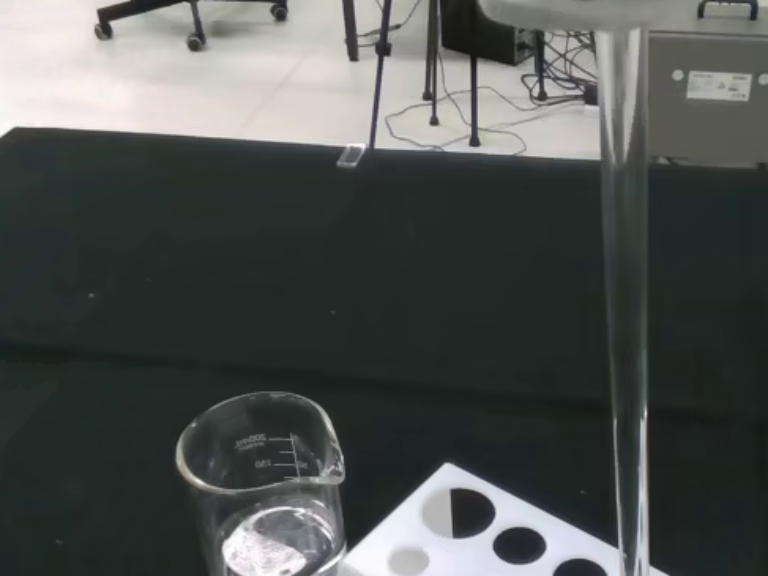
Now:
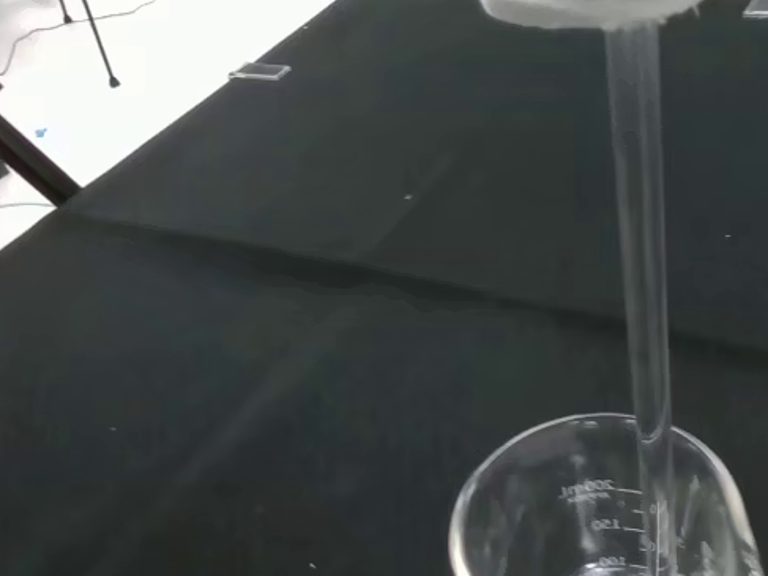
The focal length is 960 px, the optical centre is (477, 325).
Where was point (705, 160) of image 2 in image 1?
[316, 264]
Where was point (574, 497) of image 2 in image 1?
[244, 447]
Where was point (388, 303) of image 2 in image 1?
[87, 371]
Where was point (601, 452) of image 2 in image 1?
[259, 417]
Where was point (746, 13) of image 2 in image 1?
[338, 163]
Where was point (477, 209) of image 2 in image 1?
[150, 302]
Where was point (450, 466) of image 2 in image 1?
[151, 469]
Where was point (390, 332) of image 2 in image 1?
[92, 390]
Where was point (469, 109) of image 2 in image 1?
[134, 230]
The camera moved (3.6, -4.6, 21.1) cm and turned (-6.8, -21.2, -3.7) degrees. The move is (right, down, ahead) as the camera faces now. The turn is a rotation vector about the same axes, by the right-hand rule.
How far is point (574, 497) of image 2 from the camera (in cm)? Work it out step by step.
Same point in image 1: (244, 447)
Lens distortion: small
Without the rotation = (244, 447) rotated by (6.8, 21.2, 3.7) degrees = (601, 326)
Parallax in y = 326 - 497 = -171 px
Pixels from centre = 326 - 325 = 1 px
Depth = (focal length * move down - pixels from centre * move ahead) / parallax = (960 * (-4.6) - 1 * 21.1) / (-171) = (-4416 - 21.1) / (-171) = -4437.1 / (-171) = 25.9 cm
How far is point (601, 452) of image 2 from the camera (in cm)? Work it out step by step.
Same point in image 1: (259, 417)
Lens distortion: small
Without the rotation = (259, 417) rotated by (6.8, 21.2, 3.7) degrees = (617, 299)
Parallax in y = 299 - 452 = -153 px
Pixels from centre = 299 - 325 = -26 px
Depth = (focal length * move down - pixels from centre * move ahead) / parallax = (960 * (-4.6) - (-26) * 21.1) / (-153) = (-4416 - (-548.6)) / (-153) = -3867.4 / (-153) = 25.3 cm
